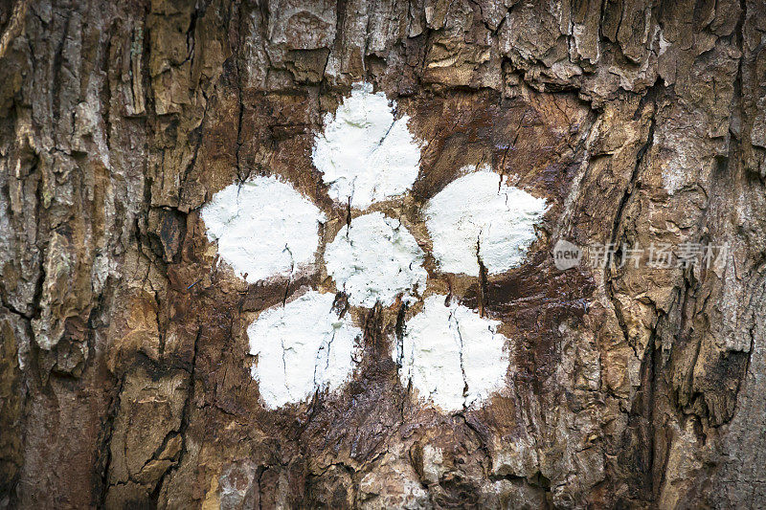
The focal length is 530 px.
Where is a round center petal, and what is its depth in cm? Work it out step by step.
Position in the image: (375, 261)
Edge pixels: (330, 243), (425, 281)
Size in pixels = √((425 − 330)² + (281 − 243)²) = 102 px
True size ≈ 3.8 cm
Distance from the camera = focal length × true size / size in pixels = 530 × 3.8 / 102 = 19.7 cm
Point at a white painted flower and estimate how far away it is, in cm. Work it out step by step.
Position in the image: (373, 262)
Edge pixels: (207, 205), (506, 340)
Size in pixels = √((506 − 207)² + (340 − 205)²) = 328 px
True size ≈ 12.0 cm
Distance from the camera = focal length × true size / size in pixels = 530 × 12.0 / 328 = 19.4 cm
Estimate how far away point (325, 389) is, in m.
0.19
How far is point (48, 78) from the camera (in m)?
0.17
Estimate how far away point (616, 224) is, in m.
0.20
